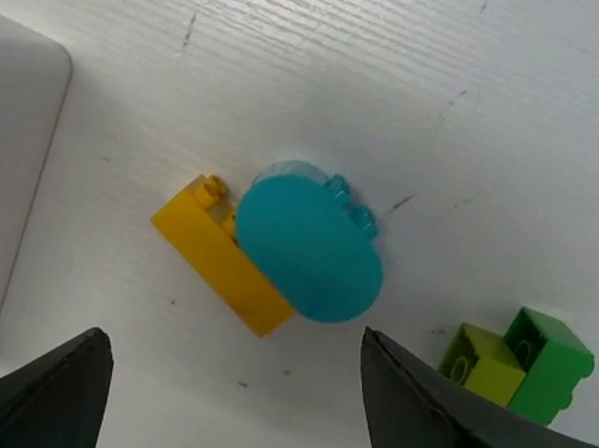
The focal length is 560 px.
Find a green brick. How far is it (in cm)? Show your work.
Position in the image: (553, 358)
Opposite edges: (508, 347), (573, 390)
Size in the image = √((573 − 508)² + (390 − 347)²) = 78 px
Actual size ≈ 2.9 cm
Depth = focal length × actual size / size in the image = 560 × 2.9 / 78 = 20.8 cm
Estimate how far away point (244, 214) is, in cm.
20.6
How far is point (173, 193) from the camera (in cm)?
23.9
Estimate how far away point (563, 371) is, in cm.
21.3
